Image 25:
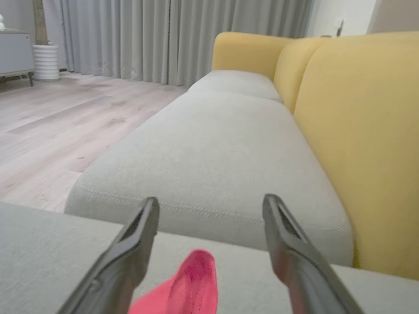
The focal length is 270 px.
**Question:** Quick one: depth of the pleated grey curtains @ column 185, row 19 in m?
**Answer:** 3.35 meters

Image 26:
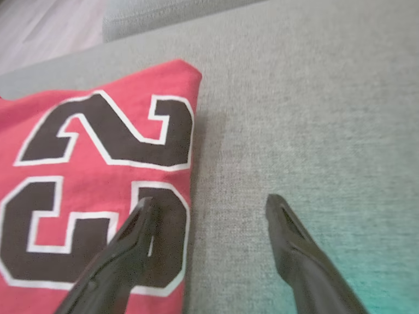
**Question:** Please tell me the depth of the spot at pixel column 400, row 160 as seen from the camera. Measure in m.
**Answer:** 0.11 meters

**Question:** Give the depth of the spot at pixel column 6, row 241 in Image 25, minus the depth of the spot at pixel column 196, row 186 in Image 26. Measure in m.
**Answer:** 0.16 meters

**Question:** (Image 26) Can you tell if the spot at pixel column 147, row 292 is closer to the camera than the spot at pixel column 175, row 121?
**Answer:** yes

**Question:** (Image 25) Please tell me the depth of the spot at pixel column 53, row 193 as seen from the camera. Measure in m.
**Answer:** 1.05 meters

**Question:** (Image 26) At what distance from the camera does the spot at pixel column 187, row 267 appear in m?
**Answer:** 0.11 meters

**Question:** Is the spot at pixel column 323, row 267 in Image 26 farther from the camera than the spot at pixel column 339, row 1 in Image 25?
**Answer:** no

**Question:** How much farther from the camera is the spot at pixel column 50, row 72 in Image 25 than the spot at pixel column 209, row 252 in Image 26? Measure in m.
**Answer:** 2.88 meters

